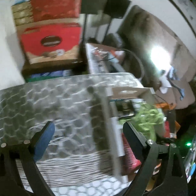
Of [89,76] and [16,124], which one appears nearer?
[16,124]

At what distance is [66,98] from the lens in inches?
10.43

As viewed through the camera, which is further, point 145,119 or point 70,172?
point 145,119

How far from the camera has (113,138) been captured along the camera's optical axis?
211 mm

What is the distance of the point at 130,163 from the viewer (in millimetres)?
177

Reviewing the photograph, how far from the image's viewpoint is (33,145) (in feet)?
0.195

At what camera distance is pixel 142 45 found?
2.289 ft

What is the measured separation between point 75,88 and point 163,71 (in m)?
0.501

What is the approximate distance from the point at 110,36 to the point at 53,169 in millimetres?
1182

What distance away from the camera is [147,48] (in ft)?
2.228

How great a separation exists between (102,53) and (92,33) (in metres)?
0.443

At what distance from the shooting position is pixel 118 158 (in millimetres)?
184

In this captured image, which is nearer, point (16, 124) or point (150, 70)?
point (16, 124)

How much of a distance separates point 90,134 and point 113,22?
1.056m

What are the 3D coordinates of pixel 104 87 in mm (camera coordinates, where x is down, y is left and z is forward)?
(-37, -21, 319)

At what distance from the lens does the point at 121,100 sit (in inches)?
11.10

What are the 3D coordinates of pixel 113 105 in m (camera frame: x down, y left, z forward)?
(0.020, -0.043, 0.257)
